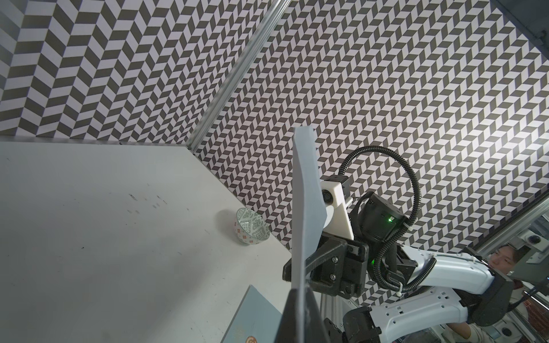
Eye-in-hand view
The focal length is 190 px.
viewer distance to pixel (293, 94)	26.9 inches
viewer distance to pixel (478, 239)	26.0 inches
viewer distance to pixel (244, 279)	18.7 inches
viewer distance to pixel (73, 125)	15.9 inches
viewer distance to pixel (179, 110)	23.9 inches
